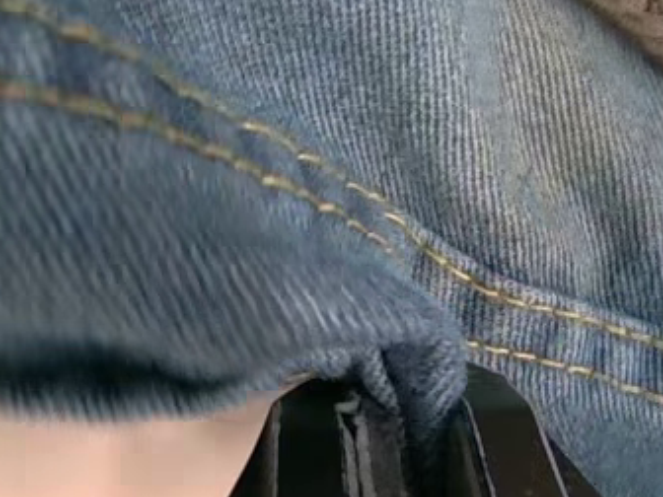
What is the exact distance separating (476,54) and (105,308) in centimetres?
6.1

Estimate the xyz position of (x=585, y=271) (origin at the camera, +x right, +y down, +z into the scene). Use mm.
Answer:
(36, 3, 110)

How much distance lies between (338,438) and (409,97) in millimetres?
47

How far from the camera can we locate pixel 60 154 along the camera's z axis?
0.065 metres

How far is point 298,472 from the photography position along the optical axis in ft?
0.210

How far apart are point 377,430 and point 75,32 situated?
4.5 cm

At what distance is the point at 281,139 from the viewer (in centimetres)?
8.8

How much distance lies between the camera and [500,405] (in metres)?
0.074

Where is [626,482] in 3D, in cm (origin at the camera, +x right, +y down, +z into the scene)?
(4.3, 3.4, 11.0)

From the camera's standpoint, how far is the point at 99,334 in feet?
0.217

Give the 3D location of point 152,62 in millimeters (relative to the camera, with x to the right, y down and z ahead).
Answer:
(-18, -18, 78)

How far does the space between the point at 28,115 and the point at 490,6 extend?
0.065m

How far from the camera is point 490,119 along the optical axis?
104 millimetres

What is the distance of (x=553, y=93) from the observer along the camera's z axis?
0.111 meters

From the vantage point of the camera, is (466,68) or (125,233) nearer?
(125,233)

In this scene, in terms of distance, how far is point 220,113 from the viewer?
0.270 feet

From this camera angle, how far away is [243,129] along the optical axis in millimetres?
84

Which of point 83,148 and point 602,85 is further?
point 602,85

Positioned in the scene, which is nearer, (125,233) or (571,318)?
(125,233)

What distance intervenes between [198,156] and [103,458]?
3.9 centimetres

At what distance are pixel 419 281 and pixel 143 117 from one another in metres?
0.042
